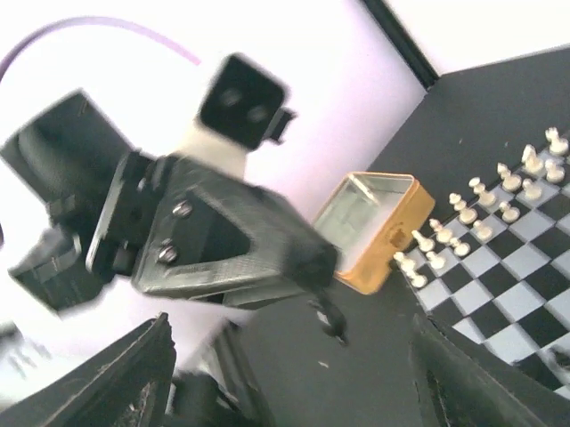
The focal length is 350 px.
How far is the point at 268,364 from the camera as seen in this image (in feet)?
1.890

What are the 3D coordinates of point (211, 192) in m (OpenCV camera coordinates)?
(-0.029, -0.009, 0.146)

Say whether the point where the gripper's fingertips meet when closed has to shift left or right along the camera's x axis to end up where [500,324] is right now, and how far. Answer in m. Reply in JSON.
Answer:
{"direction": "right", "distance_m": 0.206}

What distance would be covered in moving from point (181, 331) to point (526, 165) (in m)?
0.686

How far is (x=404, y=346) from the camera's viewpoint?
409 millimetres

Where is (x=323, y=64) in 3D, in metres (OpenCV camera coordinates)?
(0.090, -0.320, 0.739)

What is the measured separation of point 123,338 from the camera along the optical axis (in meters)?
0.077

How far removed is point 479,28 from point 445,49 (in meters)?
0.097

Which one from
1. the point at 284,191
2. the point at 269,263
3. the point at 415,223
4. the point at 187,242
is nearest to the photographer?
the point at 269,263

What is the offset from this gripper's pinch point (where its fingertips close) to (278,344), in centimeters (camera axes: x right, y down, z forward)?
(-0.8, 18.7, 49.4)

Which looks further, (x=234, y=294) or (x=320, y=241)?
(x=234, y=294)

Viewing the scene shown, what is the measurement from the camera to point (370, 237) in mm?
599

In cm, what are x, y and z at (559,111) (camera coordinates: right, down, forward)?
(36.9, -13.7, 45.6)

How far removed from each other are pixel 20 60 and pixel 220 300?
64.7 cm

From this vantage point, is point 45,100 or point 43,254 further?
point 45,100

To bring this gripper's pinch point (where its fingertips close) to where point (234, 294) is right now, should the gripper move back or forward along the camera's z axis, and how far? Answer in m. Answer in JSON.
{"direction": "forward", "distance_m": 0.069}

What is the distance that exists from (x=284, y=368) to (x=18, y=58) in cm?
66.9

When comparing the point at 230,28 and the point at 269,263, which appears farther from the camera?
the point at 230,28

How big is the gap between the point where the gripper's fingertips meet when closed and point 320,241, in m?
0.042

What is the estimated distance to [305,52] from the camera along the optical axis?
72.1 cm

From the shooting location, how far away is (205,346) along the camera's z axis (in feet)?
2.534

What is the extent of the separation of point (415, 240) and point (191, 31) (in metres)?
0.544

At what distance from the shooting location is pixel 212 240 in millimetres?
162

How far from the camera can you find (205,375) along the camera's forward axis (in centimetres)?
45.9

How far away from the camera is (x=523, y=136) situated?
18.72 inches

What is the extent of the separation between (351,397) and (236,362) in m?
0.284

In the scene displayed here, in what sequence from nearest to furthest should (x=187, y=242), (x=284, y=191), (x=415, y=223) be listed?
(x=187, y=242) < (x=415, y=223) < (x=284, y=191)
